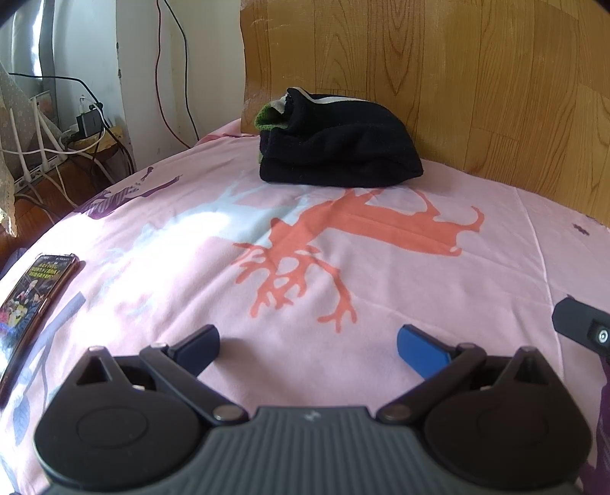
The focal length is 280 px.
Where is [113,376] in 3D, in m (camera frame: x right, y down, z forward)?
(-0.060, 0.036, 0.064)

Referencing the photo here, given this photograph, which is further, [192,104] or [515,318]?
[192,104]

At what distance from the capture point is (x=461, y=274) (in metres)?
0.213

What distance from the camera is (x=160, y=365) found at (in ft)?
0.255

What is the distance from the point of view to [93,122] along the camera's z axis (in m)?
0.341

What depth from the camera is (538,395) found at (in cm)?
5.1

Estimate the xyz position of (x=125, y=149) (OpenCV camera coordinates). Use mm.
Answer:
(-369, -213, 440)

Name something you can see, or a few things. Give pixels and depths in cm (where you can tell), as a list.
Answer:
- folded black garment [340, 146]: 33.6 cm
- phone [34, 285]
- pink bed sheet [380, 290]: 19.9 cm
- power strip [69, 141]

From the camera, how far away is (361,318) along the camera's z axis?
18.0 centimetres

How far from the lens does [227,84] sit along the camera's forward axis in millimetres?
512

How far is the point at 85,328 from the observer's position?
6.19 inches

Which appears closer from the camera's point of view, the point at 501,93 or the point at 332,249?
the point at 332,249

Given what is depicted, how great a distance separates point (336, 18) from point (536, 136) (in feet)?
1.187

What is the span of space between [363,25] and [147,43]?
1.401ft

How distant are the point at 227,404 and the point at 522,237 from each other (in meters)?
0.327

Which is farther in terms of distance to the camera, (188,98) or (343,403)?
(188,98)

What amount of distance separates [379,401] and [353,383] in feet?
0.060

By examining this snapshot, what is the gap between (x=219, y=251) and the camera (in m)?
0.228
